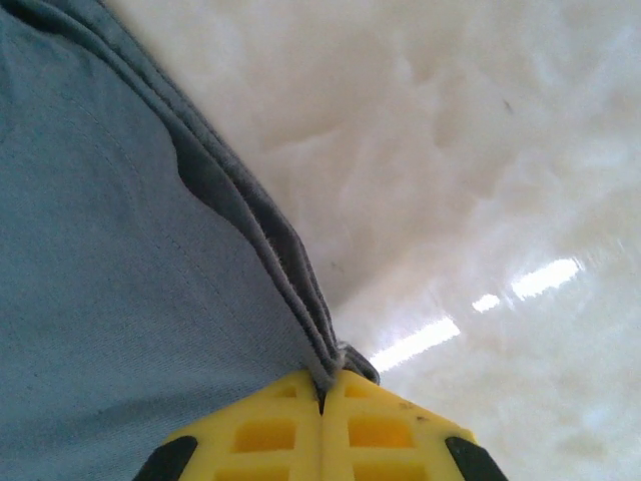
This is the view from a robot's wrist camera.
Estimate the distance from the camera to the spot at pixel (131,374).
[A] 8.0cm
[B] 13.9cm
[C] 4.6cm

[B] 13.9cm

distance from the spot at pixel (292,221) to the spot at pixel (267,152) in cm?

2.1cm.

Is the spot at pixel (132,233) more in the foreground than the spot at pixel (194,21)?
[A] Yes
[B] No

[B] No

does the camera sit more than 5.9cm from the spot at pixel (502,309)
[A] No
[B] Yes

[B] Yes

Work out how far the spot at pixel (479,175) is from the camera's viewpoint.
[A] 10.4cm
[B] 7.1cm

[A] 10.4cm

If I drew a straight line from the spot at pixel (502,309) to the spot at pixel (132,233), how long would it be?
[A] 6.1cm
[B] 11.4cm

[B] 11.4cm

